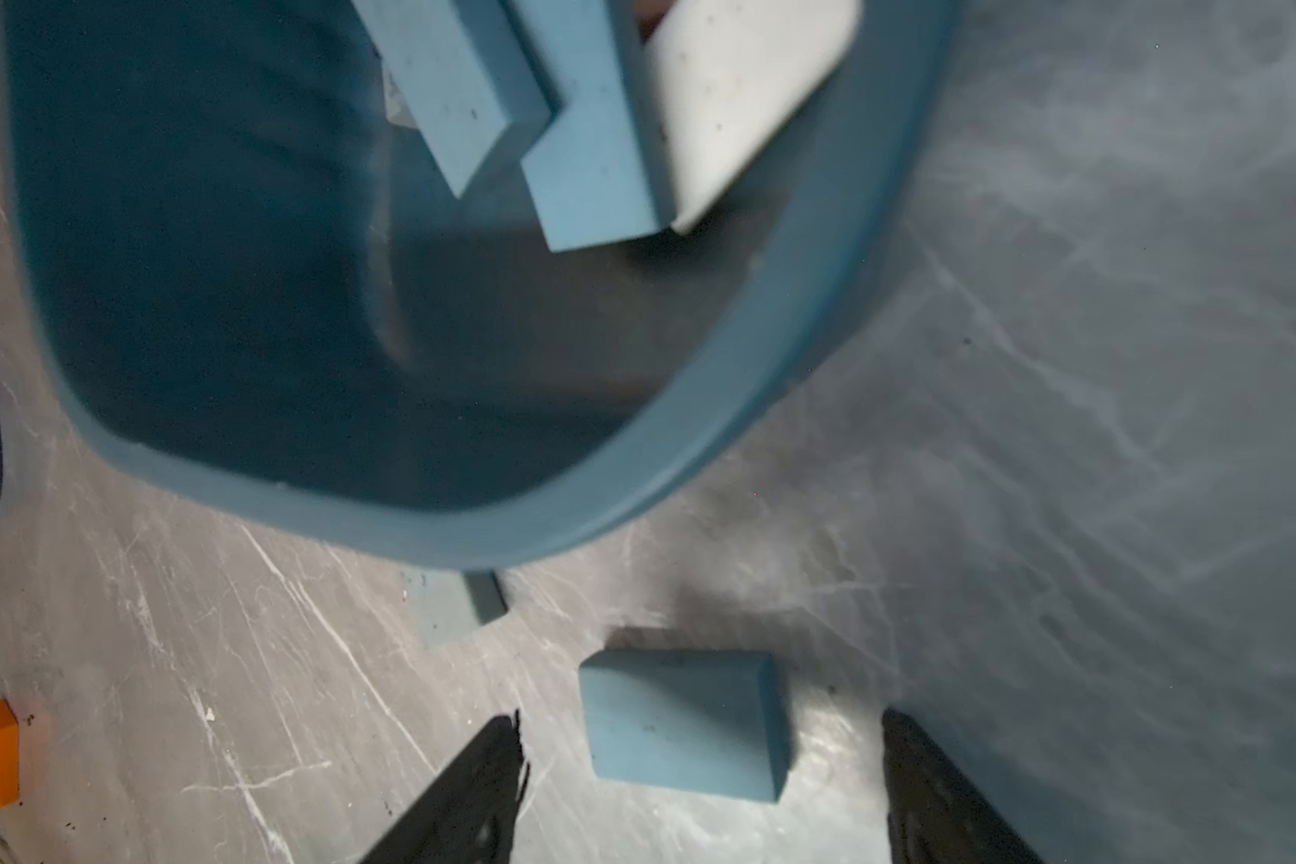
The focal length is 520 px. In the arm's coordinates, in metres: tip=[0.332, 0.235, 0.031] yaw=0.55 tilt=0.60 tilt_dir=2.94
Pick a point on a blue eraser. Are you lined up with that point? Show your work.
Blue eraser: pixel (685, 723)
Where the gripper would land if lowered straight down: (722, 721)
Offset right in the image ≈ -0.008 m
Offset up in the image ≈ -0.002 m
Image right, in the arm's axes = (cos(yaw), sin(yaw)) = (cos(0.55), sin(0.55)) = (0.853, 0.523)
Image up, in the arm's axes = (-sin(yaw), cos(yaw)) = (-0.523, 0.853)
Move = offset right × image right + offset up × image up = -0.008 × (0.853, 0.523) + (-0.002) × (-0.523, 0.853) = (-0.006, -0.006) m
Target = tip + move = (0.332, 0.235) + (-0.006, -0.006) = (0.326, 0.229) m
Distance to move = √((-0.006)² + (-0.006)²) = 0.008 m
Lined up (within 0.02 m)? 0.008 < 0.02, so yes
